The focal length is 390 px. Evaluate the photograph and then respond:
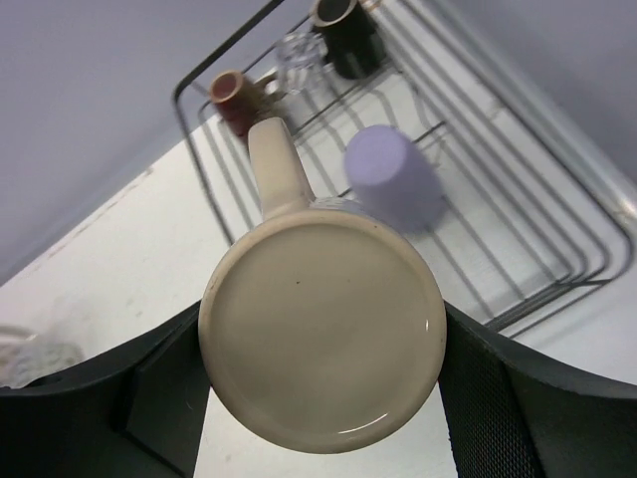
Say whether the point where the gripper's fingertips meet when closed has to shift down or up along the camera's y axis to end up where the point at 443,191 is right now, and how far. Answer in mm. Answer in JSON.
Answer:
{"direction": "up", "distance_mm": 74}

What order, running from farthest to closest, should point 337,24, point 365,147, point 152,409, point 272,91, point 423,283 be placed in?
point 272,91, point 337,24, point 365,147, point 423,283, point 152,409

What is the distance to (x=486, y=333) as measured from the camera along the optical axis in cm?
9.9

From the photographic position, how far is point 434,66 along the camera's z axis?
1.467 feet

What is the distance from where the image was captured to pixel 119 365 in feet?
0.249

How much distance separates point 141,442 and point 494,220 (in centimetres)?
37.8

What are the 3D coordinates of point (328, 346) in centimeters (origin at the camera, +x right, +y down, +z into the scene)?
(0.1, 2.7, 10.6)

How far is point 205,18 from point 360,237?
51.2 cm

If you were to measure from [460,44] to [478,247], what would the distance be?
23.8 centimetres

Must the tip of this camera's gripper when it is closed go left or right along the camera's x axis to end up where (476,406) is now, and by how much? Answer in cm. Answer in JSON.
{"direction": "right", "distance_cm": 3.2}

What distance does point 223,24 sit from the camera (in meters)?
0.511

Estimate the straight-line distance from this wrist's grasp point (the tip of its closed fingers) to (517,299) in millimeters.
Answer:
280

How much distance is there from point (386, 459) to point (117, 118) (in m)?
0.559

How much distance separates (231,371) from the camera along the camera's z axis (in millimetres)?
108

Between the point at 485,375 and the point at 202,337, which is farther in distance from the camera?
the point at 202,337

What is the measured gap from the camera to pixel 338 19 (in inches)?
15.58

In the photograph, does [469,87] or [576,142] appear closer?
[576,142]

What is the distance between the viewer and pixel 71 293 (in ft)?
1.998

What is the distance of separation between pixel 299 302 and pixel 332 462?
0.357 metres

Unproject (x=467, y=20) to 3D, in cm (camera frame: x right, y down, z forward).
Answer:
(16.3, -26.0, 44.8)

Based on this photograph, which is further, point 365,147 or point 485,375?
point 365,147

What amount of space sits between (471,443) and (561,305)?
32.1 cm

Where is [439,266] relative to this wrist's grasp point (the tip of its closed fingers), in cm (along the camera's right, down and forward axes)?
(11.6, 0.4, 24.7)

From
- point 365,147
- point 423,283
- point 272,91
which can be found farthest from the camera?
point 272,91

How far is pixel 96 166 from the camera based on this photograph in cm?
60.7

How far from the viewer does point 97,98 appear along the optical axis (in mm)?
518

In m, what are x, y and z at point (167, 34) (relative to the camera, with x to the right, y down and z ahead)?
(-0.201, -0.267, 0.490)
